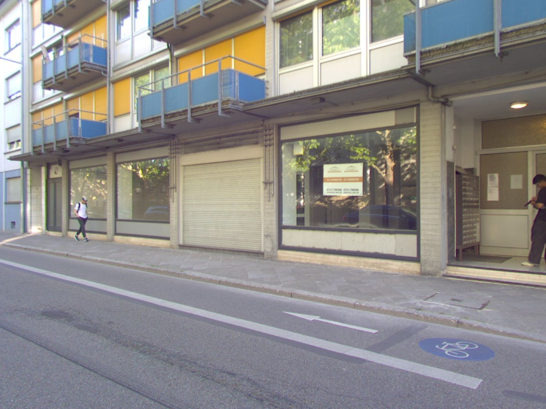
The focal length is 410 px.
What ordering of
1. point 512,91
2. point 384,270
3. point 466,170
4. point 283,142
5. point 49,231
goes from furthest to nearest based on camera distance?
point 49,231
point 283,142
point 466,170
point 384,270
point 512,91

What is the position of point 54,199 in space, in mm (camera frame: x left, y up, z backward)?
(10136, 238, -18782)

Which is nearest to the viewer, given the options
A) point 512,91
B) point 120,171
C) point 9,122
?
point 512,91

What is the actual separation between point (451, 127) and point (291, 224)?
445 centimetres

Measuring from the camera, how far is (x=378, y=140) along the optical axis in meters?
10.2

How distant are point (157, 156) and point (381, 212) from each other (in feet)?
26.6

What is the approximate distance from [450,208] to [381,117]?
2.26 m

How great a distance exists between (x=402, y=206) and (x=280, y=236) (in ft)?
26.1

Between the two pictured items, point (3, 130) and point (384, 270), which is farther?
point (3, 130)

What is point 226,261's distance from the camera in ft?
33.7

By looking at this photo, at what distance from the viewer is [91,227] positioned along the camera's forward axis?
16.7m

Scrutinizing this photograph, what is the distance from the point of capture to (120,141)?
13.7m

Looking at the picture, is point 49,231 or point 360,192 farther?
point 49,231

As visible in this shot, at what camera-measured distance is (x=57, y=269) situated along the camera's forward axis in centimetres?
1015

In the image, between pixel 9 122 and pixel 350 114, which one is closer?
pixel 350 114

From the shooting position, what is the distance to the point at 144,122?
11743 mm

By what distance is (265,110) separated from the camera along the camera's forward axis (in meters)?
9.68

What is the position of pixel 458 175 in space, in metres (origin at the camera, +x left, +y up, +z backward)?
(-3.74, 0.56, -8.45)

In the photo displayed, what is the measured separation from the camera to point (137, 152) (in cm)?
1455

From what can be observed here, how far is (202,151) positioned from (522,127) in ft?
26.7

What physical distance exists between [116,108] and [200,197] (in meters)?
5.87

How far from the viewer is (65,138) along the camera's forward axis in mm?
14861

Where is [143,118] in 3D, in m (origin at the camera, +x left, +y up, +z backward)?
(3.73, 2.40, -11.72)
